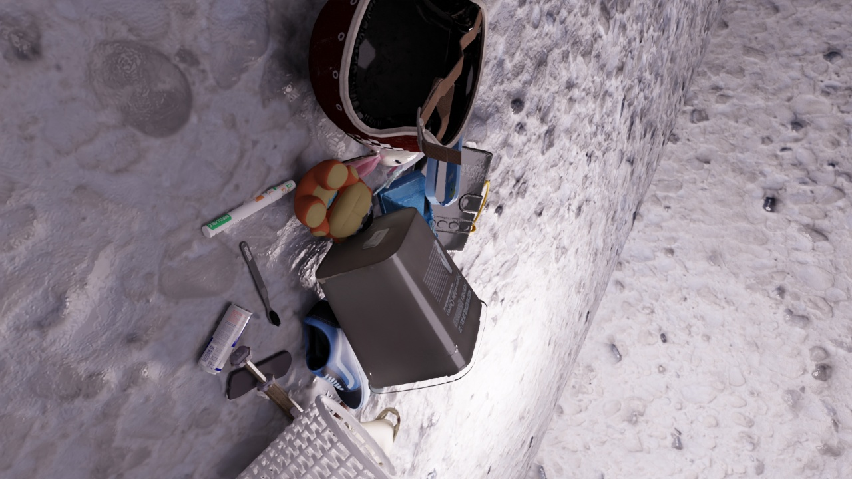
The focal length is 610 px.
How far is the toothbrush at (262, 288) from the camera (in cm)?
87.0
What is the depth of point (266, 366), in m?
0.933
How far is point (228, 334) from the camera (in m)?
0.814
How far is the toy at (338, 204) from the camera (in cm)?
88.7
